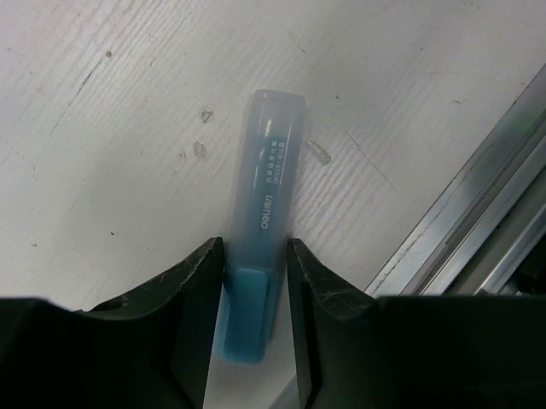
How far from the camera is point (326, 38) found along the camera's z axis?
144 mm

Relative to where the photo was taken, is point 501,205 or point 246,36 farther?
point 501,205

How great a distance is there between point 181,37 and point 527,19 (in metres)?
0.152

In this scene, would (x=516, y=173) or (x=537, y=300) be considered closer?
(x=537, y=300)

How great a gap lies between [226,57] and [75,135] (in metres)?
0.073

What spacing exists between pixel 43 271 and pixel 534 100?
239 mm

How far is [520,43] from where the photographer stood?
5.84 inches

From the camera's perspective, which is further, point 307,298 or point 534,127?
point 534,127

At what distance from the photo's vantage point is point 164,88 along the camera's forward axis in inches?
5.62

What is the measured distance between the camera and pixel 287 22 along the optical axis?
142mm

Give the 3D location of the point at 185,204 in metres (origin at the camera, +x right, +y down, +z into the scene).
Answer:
(-0.036, -0.002, 0.149)

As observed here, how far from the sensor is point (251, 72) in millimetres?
144

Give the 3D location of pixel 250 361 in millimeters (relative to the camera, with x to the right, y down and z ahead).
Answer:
(-7, 66, 144)

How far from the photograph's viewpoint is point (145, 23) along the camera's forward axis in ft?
0.458

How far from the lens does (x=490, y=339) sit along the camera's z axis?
1.23 inches

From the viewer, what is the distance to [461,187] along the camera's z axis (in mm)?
158

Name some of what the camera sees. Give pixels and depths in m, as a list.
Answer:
- translucent blue highlighter (269, 187): 0.141 m

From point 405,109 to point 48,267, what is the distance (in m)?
0.175
